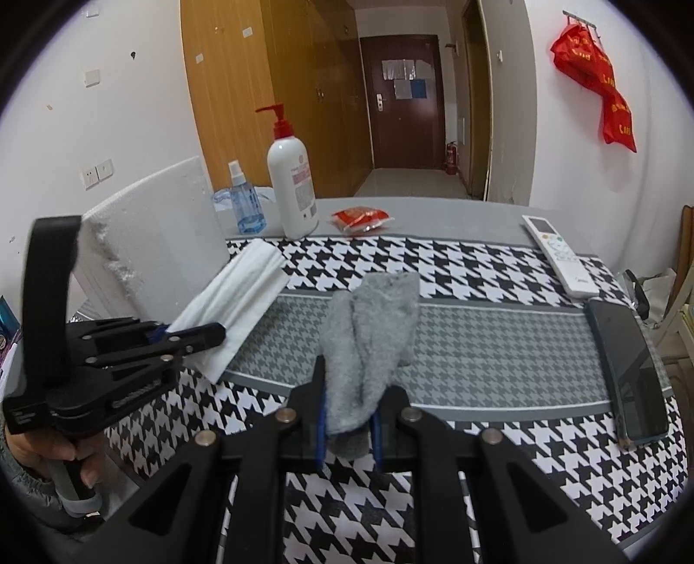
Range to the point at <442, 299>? 247 mm.
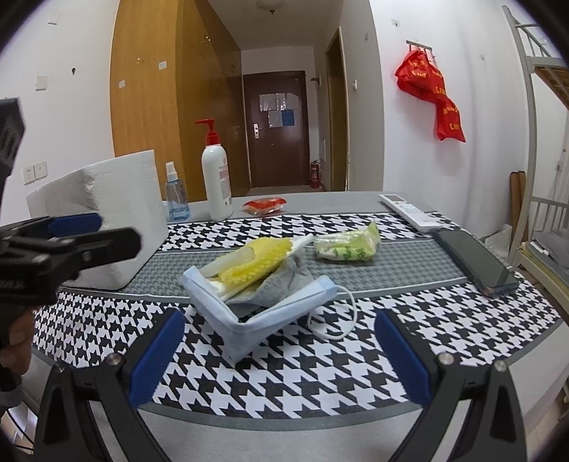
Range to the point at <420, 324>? 169 mm.
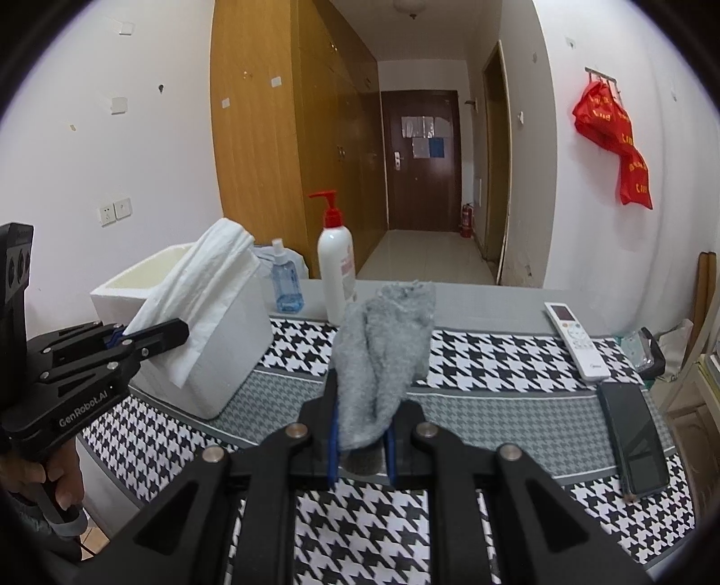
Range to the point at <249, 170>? 1369 mm.
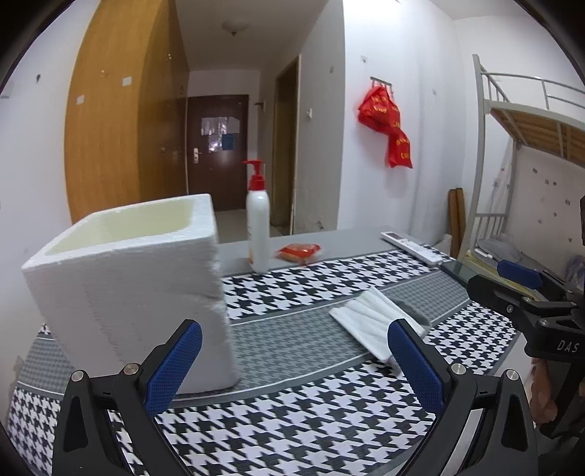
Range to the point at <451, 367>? 63 mm.
